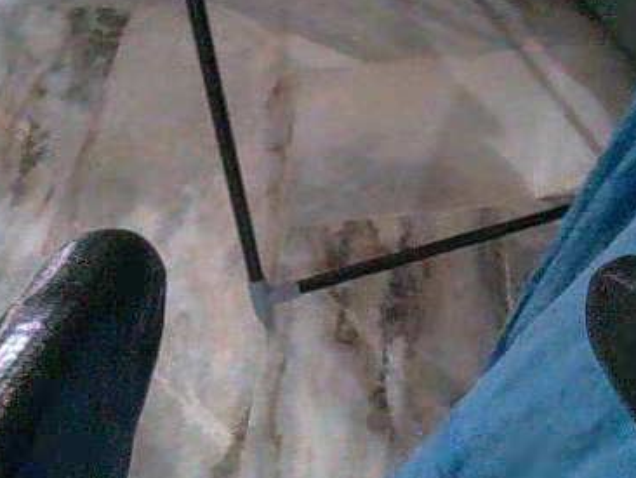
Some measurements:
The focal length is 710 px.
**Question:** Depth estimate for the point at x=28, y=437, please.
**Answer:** Roughly 6.2 cm from the viewpoint.

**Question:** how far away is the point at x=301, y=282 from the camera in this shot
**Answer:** Depth: 83.9 cm.

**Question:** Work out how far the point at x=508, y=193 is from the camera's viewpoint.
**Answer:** Around 96.3 cm.

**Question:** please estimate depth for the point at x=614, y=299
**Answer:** About 9.5 cm from the camera.

